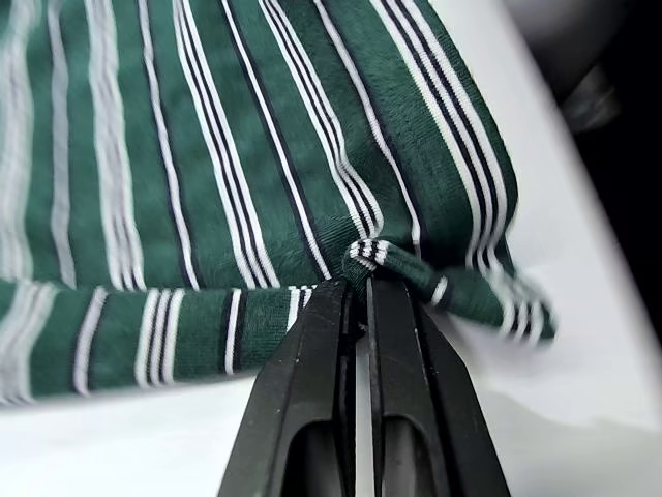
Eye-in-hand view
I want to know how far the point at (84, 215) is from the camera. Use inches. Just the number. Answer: 4.9
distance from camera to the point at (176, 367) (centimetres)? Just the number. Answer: 9.7
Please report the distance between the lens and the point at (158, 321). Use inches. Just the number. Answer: 3.9
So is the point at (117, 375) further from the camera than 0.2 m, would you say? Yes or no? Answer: no
